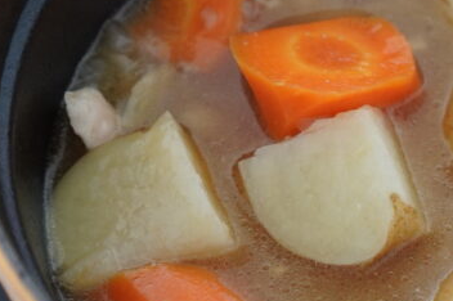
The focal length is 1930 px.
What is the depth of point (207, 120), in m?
0.468
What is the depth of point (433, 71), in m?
0.477
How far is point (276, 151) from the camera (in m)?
0.453
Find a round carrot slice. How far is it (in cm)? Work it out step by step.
Location: (324, 70)
Edge pixels: (246, 79), (415, 59)
Size in pixels = √((415 - 246)² + (79 - 59)²) = 170 px
True size ≈ 4.1 cm
Distance = focal length · true size / size in pixels = 1930 · 4.1 / 170 = 46.5 cm
